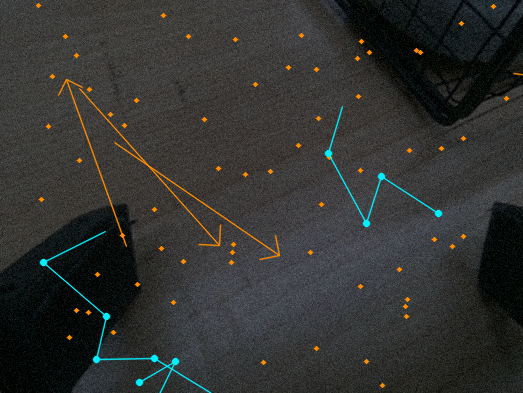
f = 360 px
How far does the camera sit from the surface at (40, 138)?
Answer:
Roughly 4.8 inches
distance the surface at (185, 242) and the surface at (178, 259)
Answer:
Roughly 0.2 inches
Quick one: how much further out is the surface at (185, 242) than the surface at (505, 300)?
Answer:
Roughly 1.0 inches
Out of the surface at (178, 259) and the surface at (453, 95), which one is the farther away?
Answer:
The surface at (453, 95)
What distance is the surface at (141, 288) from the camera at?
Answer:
Roughly 3.9 inches
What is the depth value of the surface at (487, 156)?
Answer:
Roughly 4.5 inches
